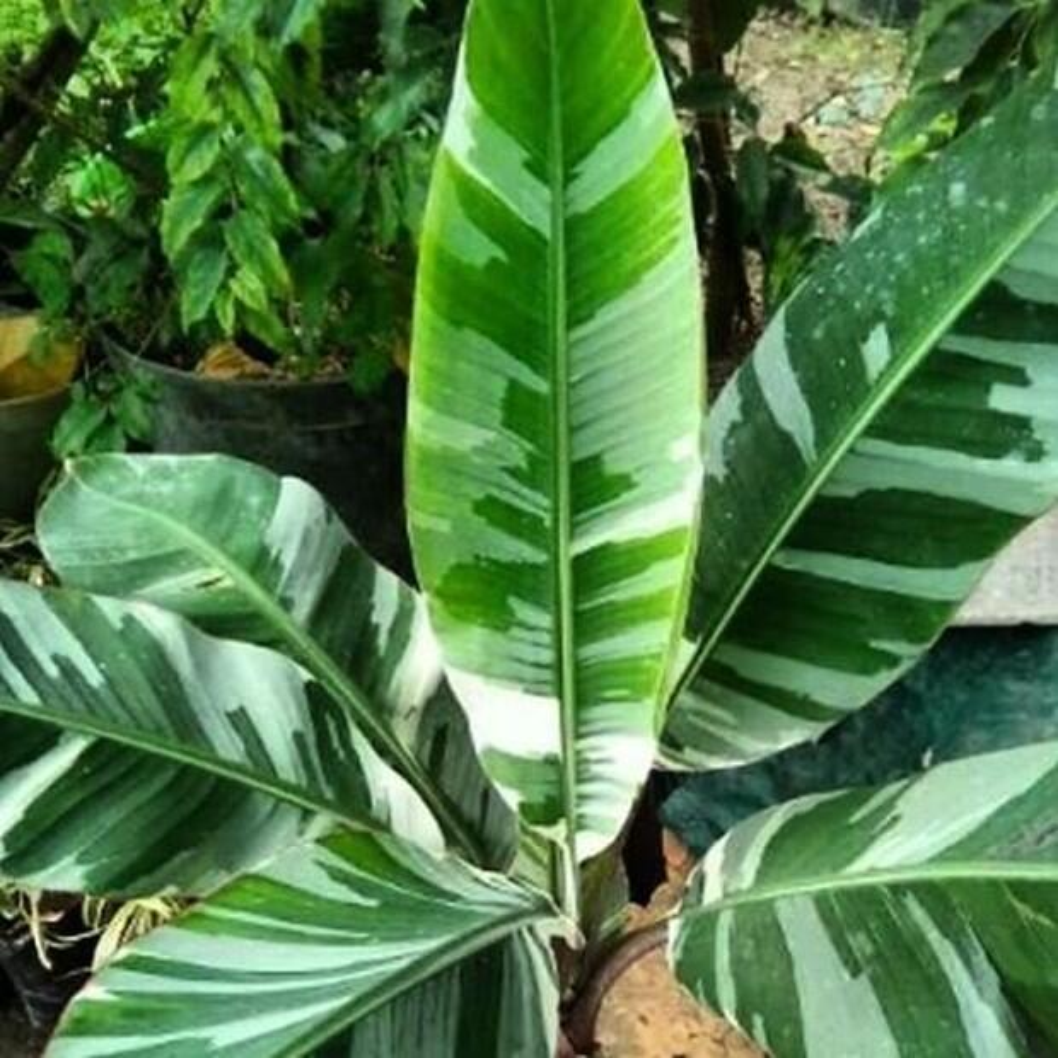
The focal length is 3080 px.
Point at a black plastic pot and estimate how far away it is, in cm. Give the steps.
Pixel: (296, 439)
Opposite edges: (111, 357), (401, 490)
Span in the image = √((401 − 111)² + (490 − 357)²) = 319 px
Physical span ≈ 26.1 cm
Depth = focal length × physical span ÷ span in the image = 3080 × 26.1 ÷ 319 = 252.0 cm
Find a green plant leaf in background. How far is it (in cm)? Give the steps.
Pixel: (279, 603)
Opposite edges: (87, 459), (511, 835)
Span in the image = √((511 − 87)² + (835 − 459)²) = 567 px
Physical span ≈ 35.4 cm
Depth = focal length × physical span ÷ span in the image = 3080 × 35.4 ÷ 567 = 192.3 cm
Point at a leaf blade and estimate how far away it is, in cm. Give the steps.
Pixel: (301, 954)
Opposite edges: (58, 1029), (540, 896)
Span in the image = √((540 − 58)² + (1029 − 896)²) = 500 px
Physical span ≈ 27.8 cm
Depth = focal length × physical span ÷ span in the image = 3080 × 27.8 ÷ 500 = 171.2 cm
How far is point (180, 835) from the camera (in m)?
1.806
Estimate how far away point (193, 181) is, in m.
2.105
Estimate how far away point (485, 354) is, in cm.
167.6
